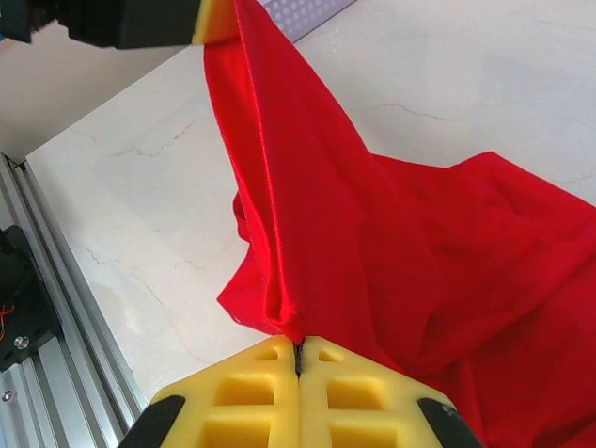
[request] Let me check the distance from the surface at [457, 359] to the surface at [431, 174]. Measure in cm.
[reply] 16.4 cm
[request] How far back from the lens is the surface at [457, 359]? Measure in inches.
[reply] 9.8 in
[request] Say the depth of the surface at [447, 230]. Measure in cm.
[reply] 30.2 cm
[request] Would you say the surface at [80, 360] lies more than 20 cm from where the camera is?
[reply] yes
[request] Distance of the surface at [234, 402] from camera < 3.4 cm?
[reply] no
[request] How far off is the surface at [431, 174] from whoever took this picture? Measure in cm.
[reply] 33.8 cm
